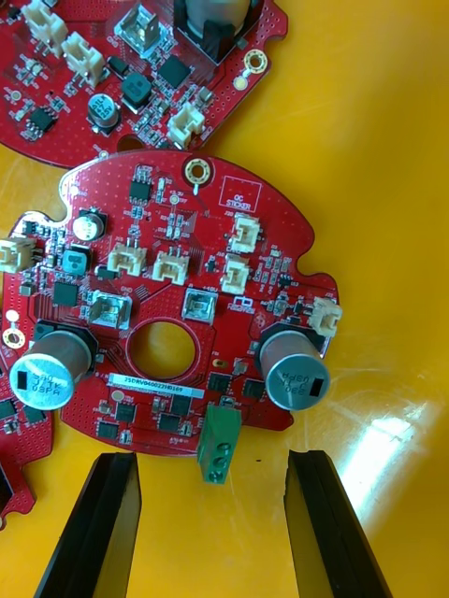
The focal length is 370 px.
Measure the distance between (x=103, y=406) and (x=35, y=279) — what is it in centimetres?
4.2

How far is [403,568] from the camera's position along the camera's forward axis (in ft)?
0.413

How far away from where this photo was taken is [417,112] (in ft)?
0.332

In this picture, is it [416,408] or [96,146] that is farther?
[416,408]

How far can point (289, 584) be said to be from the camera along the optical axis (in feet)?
0.418

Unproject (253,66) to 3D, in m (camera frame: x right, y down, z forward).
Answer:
(0.010, -0.058, 0.095)

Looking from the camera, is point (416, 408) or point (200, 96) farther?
point (416, 408)

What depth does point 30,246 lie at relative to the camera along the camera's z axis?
9.3 centimetres

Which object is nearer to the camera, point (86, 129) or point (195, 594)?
point (86, 129)

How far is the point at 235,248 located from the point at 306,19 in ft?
0.215

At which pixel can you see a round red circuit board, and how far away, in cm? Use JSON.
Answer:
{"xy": [178, 318], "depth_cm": 10.3}

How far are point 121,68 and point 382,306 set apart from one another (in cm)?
9.7

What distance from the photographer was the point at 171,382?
0.109 m

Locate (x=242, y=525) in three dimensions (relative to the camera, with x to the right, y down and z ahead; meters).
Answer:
(0.009, 0.080, 0.123)

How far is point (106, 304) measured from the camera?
10.1 centimetres

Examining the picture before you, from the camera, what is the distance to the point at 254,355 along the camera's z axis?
106 mm

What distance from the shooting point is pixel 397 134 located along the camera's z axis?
0.102m

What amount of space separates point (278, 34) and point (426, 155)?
53 mm
